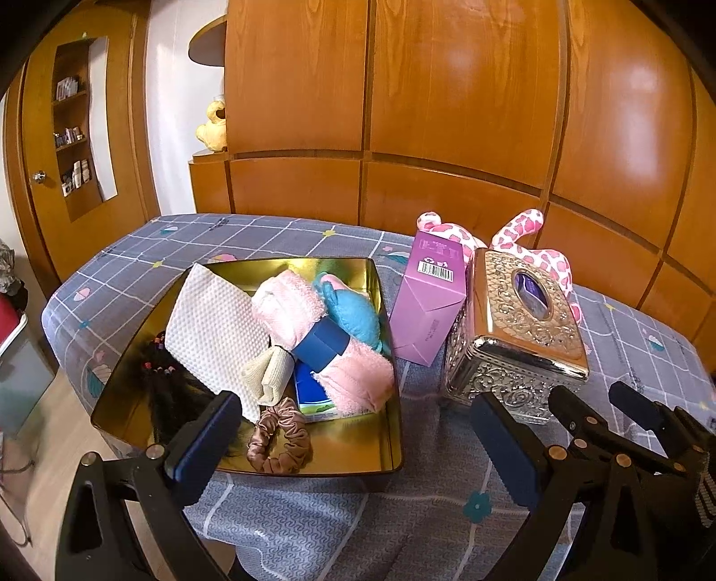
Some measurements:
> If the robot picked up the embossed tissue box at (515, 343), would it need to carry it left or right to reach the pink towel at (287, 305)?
Left.
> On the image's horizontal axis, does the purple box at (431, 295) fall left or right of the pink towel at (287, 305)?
Right.
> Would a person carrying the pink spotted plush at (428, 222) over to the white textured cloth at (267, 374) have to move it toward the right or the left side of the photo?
Left.
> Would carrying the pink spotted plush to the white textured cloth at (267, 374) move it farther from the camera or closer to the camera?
Closer.
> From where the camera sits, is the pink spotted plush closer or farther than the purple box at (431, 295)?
Farther.
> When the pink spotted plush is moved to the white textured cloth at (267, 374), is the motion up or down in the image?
Down.
